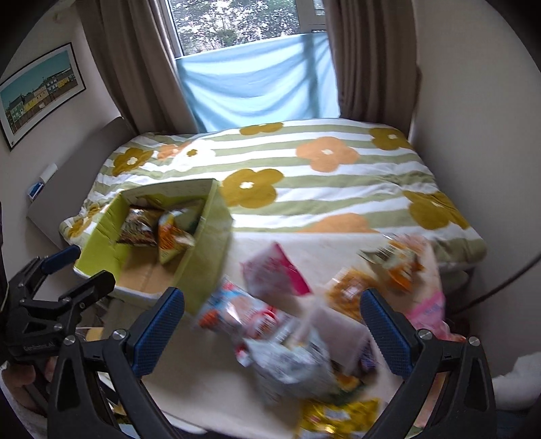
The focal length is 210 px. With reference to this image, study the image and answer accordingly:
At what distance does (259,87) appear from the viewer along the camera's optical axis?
1.19m

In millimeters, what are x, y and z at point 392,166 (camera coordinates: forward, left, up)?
(768, -532, 282)

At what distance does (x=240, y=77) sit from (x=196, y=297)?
1437mm

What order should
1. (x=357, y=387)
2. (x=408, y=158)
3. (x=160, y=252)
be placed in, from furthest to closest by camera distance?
(x=408, y=158) → (x=160, y=252) → (x=357, y=387)

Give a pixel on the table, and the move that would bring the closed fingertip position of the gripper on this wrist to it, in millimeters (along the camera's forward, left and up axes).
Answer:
(210, 381), offset (128, 98, -206)

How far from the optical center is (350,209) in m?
0.63

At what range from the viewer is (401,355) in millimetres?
60

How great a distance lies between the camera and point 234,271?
38.2cm

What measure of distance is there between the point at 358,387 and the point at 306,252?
259mm

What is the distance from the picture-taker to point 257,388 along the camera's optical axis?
24.5 centimetres

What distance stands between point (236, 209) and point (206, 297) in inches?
18.50

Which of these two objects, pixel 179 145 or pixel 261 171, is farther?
pixel 179 145

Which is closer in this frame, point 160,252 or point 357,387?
point 357,387

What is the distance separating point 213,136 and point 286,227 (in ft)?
2.85

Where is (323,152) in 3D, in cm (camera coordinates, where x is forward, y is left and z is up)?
(89.0, -24.5, 36.2)

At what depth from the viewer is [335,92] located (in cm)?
114.1

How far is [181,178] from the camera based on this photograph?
37.57 inches

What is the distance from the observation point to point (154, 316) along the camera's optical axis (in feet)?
0.26

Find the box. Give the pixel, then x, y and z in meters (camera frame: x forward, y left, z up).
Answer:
(206,250), at (0.313, 0.100, -0.031)
